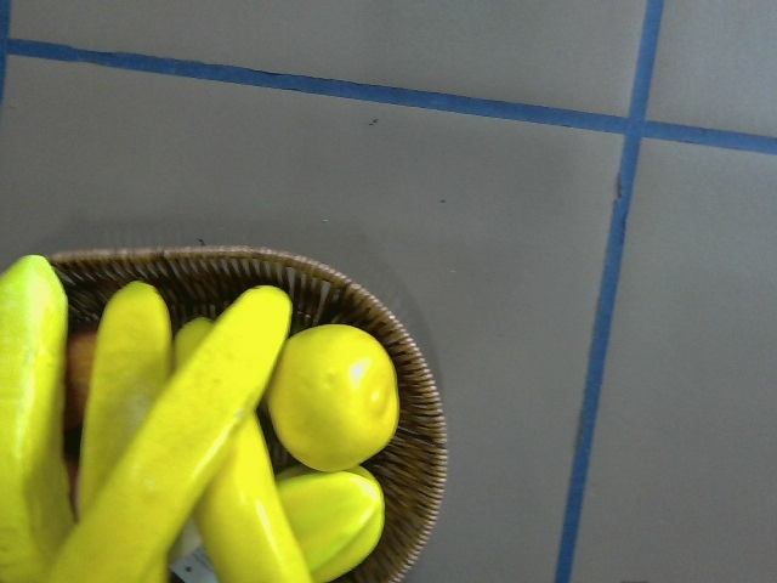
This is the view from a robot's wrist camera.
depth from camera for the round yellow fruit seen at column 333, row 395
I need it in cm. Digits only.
28.5
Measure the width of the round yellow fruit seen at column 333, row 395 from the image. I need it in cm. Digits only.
7.2
